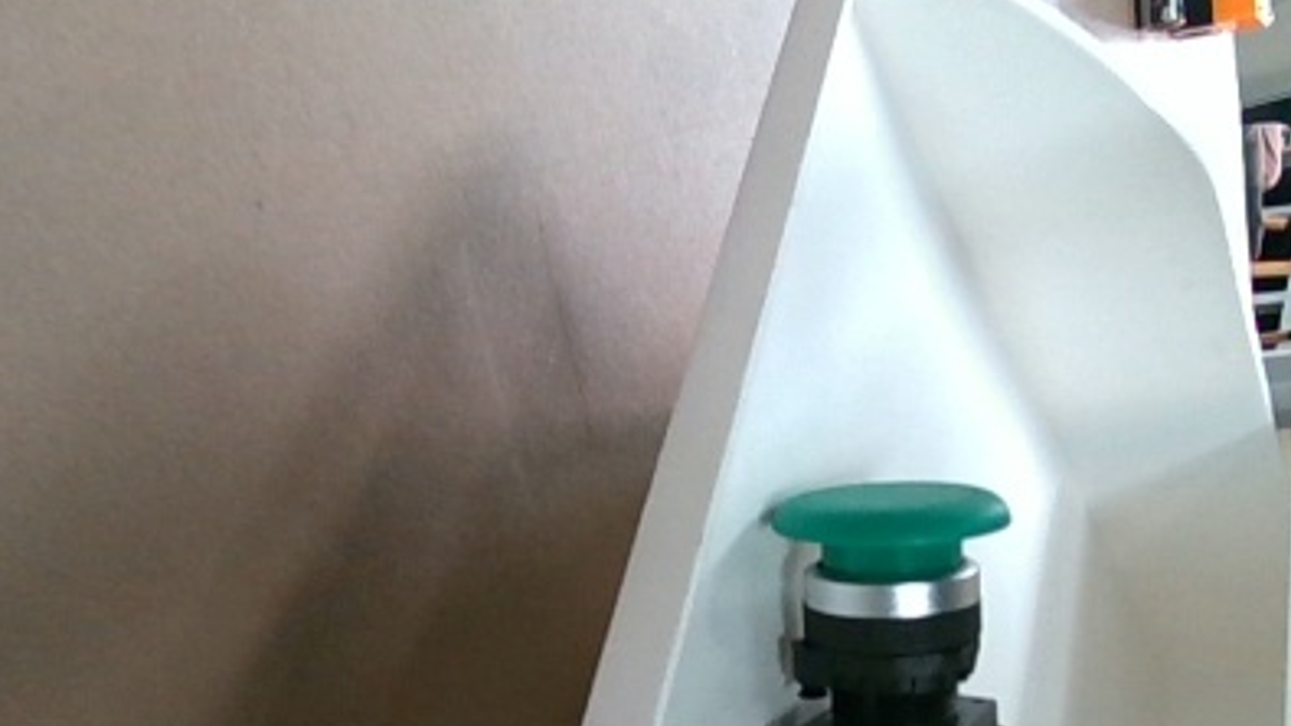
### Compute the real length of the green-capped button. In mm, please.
Roughly 33 mm at its longest.

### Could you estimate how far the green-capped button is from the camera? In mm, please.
Maybe 193 mm.

